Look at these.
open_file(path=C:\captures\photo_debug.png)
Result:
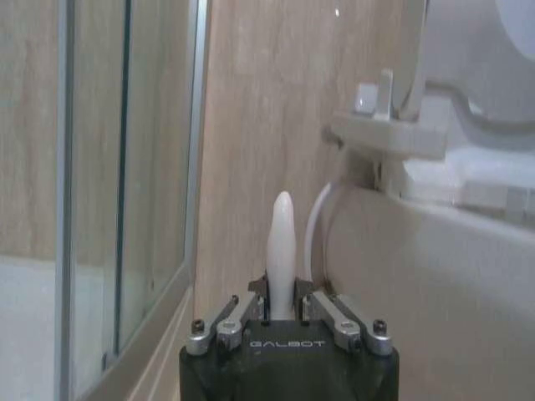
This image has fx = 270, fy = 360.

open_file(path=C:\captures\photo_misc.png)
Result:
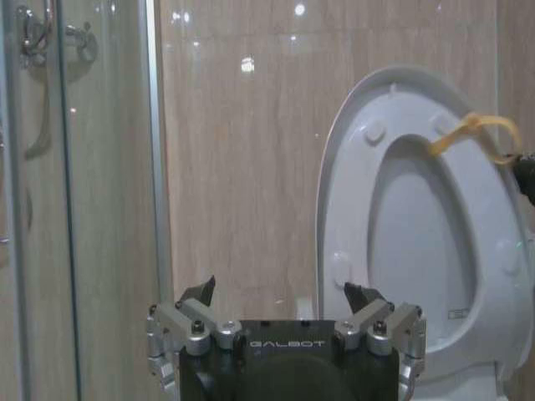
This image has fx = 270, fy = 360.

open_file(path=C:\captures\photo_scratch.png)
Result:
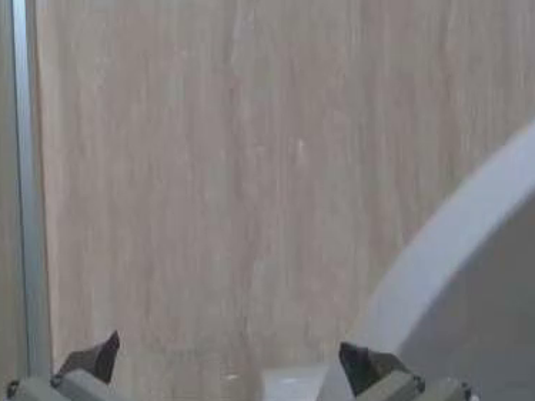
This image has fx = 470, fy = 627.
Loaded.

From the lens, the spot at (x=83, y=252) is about 83 cm away.
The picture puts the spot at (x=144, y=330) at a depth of 84 cm.
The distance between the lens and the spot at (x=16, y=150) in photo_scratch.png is 79 cm.
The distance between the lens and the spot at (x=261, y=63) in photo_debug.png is 76 cm.
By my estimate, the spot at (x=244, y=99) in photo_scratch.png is 87 cm from the camera.
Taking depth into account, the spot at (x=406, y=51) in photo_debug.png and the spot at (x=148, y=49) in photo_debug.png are 45 cm apart.
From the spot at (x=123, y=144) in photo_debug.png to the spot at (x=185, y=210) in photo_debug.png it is 35 cm.
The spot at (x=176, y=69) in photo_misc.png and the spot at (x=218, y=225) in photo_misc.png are 40 cm apart.
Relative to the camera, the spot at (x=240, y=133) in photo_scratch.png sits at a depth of 86 cm.
